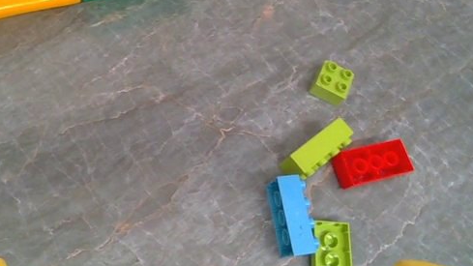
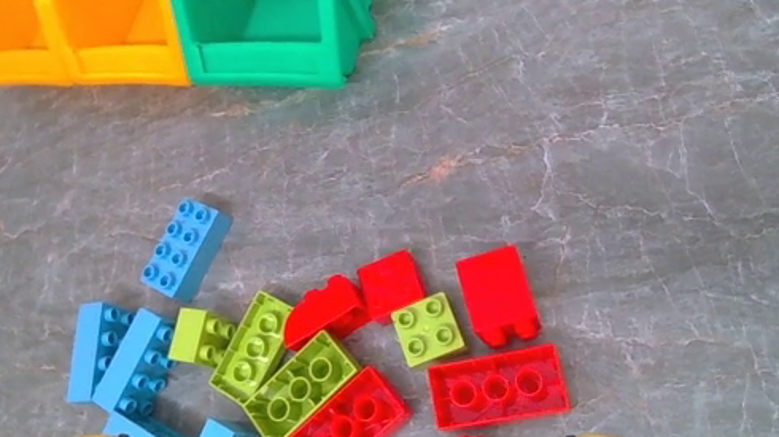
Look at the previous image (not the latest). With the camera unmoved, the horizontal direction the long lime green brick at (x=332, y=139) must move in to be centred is left.
